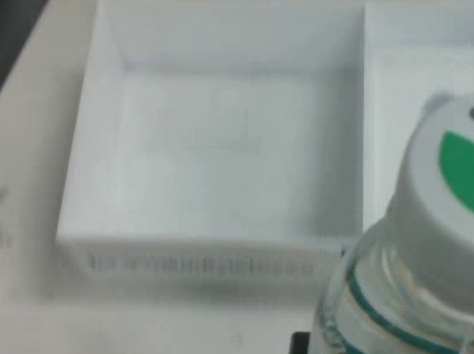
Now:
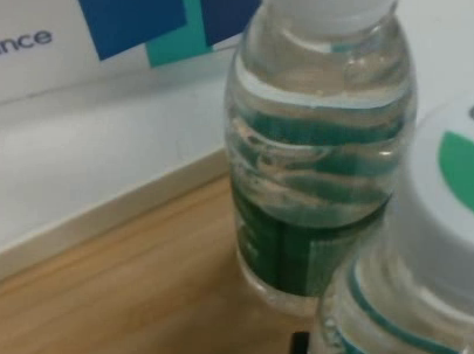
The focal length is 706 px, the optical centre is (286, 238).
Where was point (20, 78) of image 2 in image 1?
[287, 292]
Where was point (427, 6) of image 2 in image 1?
out of view
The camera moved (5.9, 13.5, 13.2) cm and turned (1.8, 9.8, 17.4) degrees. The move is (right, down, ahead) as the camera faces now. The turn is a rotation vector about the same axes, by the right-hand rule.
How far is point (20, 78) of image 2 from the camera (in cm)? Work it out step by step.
Same point in image 1: (287, 292)
Lens distortion: small
Without the rotation = (287, 292) rotated by (-1.8, -9.8, -17.4) degrees = (187, 330)
Disparity in y = 330 - 78 = 252 px
Pixels from centre = 330 - 238 = 92 px
Depth = (focal length * move down - pixels from centre * move ahead) / disparity = (706 * 13.5 - 92 * 13.2) / 252 = (9531 - 1214.4) / 252 = 8316.6 / 252 = 33.0 cm
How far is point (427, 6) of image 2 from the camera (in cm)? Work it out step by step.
Same point in image 1: out of view, so can't triangulate
Estimated depth ~ 37.9 cm
